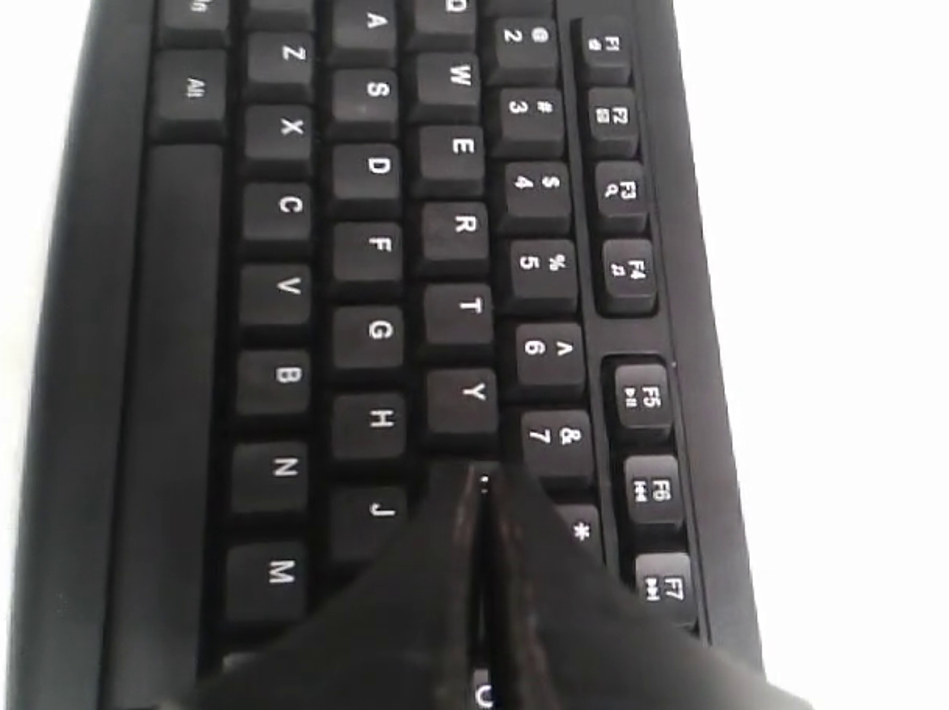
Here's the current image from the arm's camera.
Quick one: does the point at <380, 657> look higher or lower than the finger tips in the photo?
Lower
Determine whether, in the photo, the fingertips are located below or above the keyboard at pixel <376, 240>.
Below
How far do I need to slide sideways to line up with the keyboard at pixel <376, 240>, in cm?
Left by 2.2cm
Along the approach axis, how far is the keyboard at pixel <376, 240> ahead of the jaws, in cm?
6.2cm
